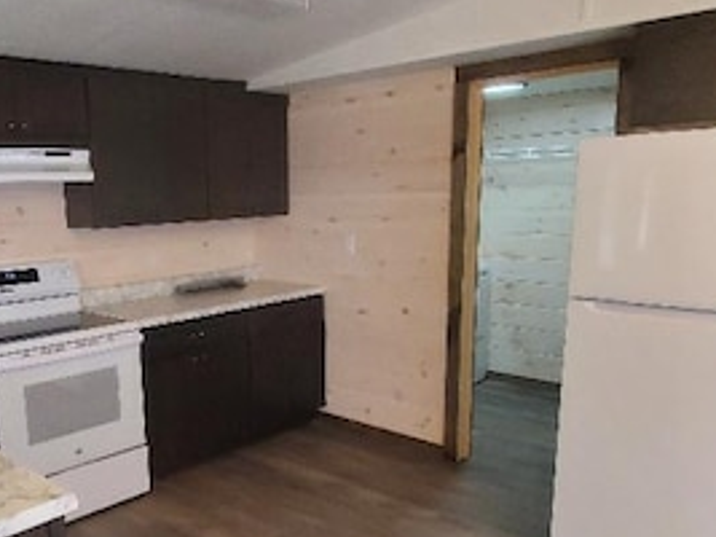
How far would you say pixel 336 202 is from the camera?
167 inches

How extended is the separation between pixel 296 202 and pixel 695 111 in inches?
93.3

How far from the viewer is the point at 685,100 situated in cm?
281

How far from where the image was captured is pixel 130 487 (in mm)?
3102

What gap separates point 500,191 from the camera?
5.59 metres

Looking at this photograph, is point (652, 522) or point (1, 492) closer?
point (1, 492)

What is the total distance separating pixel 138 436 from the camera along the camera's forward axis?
3.14 metres

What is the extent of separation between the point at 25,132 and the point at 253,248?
1973 mm

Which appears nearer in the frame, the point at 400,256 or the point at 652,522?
the point at 652,522

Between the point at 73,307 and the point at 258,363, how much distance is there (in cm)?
116

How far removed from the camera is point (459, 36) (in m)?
3.33

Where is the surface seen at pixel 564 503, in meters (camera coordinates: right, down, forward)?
(0.77, 0.94, 2.67)

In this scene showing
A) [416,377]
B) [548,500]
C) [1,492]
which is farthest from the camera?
[416,377]

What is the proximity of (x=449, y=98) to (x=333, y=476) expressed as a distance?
219 centimetres

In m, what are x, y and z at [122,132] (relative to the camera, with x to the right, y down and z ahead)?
(-1.31, -0.72, 3.35)

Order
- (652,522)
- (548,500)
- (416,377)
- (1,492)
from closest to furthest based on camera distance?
(1,492), (652,522), (548,500), (416,377)

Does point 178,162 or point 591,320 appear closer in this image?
point 591,320

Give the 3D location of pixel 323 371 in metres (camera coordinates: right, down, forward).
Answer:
(-0.30, 0.72, 4.39)

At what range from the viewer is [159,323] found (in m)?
3.24

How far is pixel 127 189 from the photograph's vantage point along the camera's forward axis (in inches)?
133

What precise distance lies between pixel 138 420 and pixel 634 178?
7.98 ft

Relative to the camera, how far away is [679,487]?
244cm

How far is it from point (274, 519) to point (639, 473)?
1.57 meters
